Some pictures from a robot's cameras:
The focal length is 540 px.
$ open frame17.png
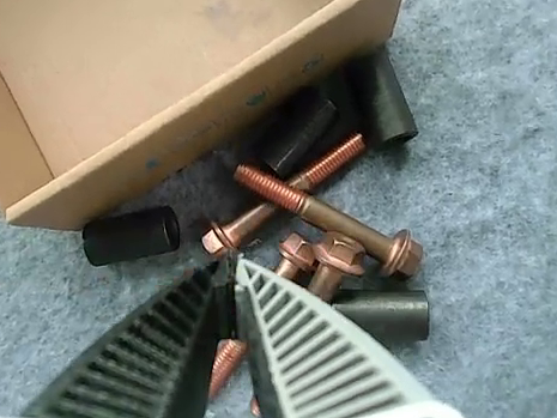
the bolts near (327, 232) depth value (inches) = 8
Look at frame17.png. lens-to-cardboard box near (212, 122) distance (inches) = 8
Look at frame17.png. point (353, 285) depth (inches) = 8
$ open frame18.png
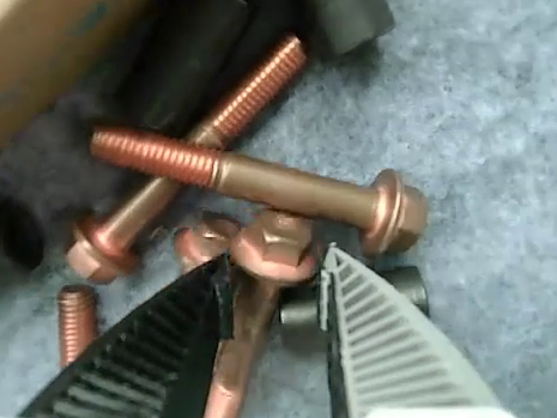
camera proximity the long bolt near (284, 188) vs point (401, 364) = point (401, 364)
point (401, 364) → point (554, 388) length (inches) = 3
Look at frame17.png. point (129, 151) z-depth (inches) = 7
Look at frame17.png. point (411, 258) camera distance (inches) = 8
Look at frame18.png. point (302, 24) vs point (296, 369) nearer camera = point (302, 24)
